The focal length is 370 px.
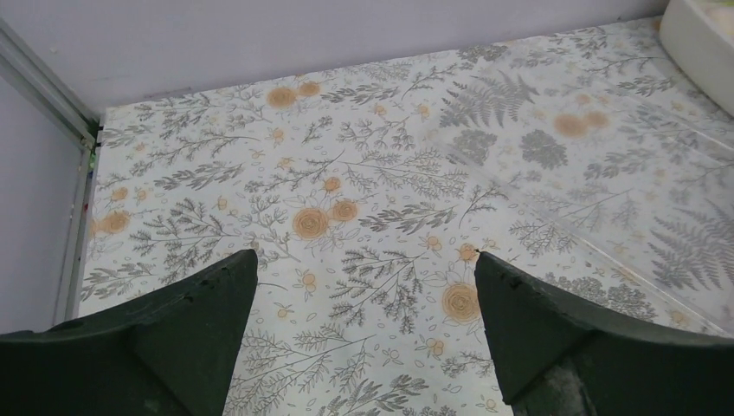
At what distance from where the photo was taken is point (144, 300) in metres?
0.093

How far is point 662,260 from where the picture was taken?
396 mm

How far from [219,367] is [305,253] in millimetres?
290

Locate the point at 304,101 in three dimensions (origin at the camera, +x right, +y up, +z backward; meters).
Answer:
(-0.089, 0.151, -0.512)

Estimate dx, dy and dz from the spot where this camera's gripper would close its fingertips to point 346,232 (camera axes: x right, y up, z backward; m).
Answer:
(-0.022, -0.004, -0.265)

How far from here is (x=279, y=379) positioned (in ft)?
1.121

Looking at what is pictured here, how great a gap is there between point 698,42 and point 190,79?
686 millimetres

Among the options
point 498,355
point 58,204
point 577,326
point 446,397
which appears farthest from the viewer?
point 58,204

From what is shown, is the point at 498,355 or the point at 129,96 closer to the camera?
the point at 498,355

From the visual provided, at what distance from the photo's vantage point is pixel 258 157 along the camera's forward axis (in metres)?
0.466

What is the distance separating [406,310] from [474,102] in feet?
0.998

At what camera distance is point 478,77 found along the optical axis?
0.534 metres

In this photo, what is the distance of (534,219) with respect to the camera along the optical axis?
421mm

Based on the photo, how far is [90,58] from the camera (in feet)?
1.505

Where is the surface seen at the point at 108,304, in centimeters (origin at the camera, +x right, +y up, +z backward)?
(-26.6, -9.4, -37.6)

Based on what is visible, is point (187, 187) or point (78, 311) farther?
point (187, 187)

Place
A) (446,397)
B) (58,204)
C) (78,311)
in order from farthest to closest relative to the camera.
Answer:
(58,204) > (78,311) > (446,397)

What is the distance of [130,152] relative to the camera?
0.471m

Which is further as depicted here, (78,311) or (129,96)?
(129,96)

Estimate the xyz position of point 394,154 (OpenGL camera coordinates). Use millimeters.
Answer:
(32, 72, -466)

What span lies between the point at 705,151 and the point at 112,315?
0.627 metres

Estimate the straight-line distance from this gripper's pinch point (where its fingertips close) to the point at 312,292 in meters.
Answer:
0.247

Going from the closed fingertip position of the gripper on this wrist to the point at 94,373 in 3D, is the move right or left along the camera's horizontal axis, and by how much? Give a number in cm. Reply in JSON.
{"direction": "left", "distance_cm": 4.4}

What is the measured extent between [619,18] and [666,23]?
3.07 inches

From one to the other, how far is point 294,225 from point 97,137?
0.321m

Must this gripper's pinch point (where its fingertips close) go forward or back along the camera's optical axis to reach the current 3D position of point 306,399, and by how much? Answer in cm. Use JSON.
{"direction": "forward", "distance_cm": 18.4}

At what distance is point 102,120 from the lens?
0.510 meters
